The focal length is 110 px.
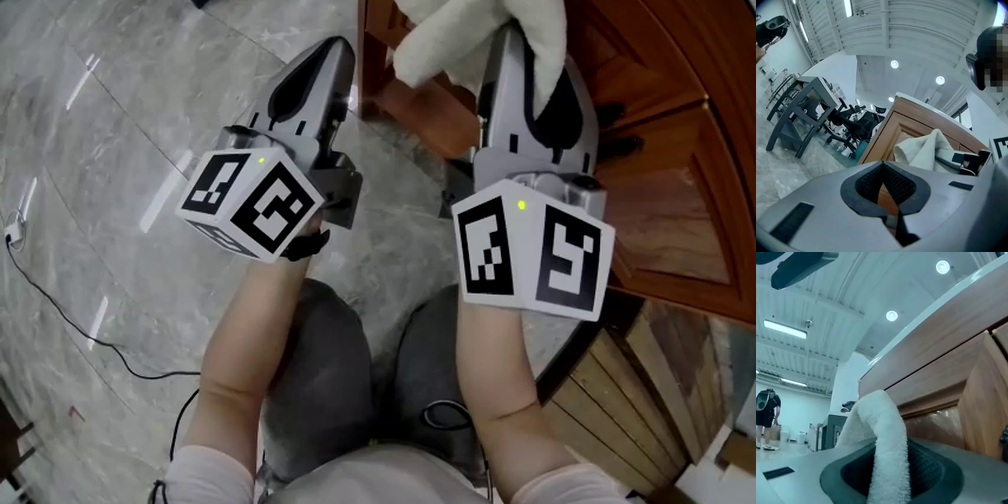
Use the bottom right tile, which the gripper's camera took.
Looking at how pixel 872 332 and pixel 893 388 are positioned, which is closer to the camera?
pixel 893 388

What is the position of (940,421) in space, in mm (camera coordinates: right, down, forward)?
(57, 43, 91)

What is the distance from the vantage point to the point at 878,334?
21.655 ft

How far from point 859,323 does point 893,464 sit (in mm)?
2656

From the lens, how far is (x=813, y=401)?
17.216ft

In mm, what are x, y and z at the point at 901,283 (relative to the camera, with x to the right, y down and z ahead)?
(296, -1633, 1502)

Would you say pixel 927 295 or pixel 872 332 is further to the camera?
pixel 872 332

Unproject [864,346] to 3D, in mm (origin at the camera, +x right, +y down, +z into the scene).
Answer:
(-1287, -2220, 7418)

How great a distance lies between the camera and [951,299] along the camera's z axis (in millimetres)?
104

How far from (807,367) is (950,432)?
202.31 inches

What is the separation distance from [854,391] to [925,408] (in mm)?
3937

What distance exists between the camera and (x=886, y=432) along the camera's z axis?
0.079 meters

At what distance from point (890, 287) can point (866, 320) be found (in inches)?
33.21

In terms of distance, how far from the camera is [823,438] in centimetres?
124.0

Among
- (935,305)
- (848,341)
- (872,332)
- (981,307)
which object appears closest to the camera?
(981,307)

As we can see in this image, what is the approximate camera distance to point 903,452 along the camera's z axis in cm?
7.6

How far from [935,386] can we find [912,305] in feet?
20.646

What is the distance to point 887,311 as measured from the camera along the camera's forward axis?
16.406ft

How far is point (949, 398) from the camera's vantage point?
0.286 ft

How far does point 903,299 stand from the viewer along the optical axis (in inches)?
181.86

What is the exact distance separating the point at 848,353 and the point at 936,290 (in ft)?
16.792

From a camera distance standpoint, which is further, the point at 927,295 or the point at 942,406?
the point at 927,295

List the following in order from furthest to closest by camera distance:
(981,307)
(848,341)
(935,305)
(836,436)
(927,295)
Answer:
(927,295) → (848,341) → (836,436) → (935,305) → (981,307)
